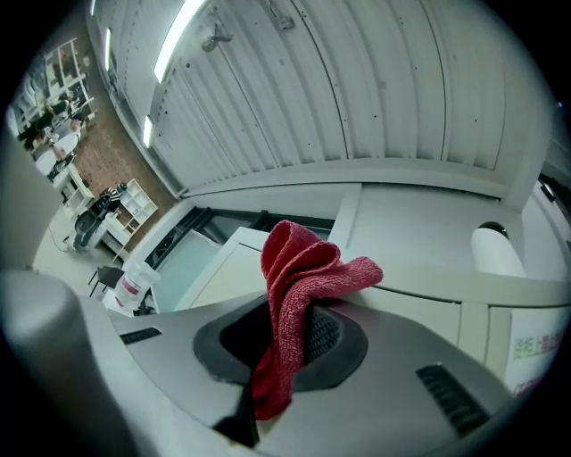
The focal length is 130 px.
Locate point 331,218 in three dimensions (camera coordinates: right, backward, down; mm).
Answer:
(417, -1161, -63)

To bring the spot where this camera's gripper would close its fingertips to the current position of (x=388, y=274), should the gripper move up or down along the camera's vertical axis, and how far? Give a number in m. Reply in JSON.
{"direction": "down", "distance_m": 0.145}

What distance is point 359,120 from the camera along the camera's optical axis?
72.0cm

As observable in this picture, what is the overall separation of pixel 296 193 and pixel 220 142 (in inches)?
50.52

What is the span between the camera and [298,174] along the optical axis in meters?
1.184

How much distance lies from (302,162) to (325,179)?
359mm

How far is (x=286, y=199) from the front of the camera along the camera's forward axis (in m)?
1.291

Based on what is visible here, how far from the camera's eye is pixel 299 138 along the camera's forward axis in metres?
1.077

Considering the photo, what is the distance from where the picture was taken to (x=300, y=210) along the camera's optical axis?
130.3 cm

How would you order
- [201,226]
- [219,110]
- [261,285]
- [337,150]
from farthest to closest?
1. [201,226]
2. [219,110]
3. [337,150]
4. [261,285]

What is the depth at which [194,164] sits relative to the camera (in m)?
2.259

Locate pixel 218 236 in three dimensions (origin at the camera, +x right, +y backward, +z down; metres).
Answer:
(-1.041, -1.988, 0.169)

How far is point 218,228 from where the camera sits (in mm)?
2166

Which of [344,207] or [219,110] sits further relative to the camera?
[219,110]

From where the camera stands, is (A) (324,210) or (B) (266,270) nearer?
(B) (266,270)

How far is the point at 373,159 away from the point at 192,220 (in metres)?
3.578

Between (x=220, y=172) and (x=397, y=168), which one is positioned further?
(x=220, y=172)

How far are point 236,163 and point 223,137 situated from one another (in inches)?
15.05

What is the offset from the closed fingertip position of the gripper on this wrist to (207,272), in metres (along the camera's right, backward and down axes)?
(-0.109, -0.075, 0.019)

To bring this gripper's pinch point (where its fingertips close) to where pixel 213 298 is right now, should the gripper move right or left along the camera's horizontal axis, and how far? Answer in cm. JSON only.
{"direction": "left", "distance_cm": 8.2}

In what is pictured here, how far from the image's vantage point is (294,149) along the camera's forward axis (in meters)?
1.159

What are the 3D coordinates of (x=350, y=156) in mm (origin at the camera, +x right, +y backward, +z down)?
(530, -959, -555)

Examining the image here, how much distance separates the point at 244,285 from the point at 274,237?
0.082m

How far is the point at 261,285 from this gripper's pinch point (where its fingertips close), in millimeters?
41

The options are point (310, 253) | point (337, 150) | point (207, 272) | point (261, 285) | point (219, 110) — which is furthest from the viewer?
point (219, 110)

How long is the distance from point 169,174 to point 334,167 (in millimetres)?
4471

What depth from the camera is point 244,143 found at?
1372 mm
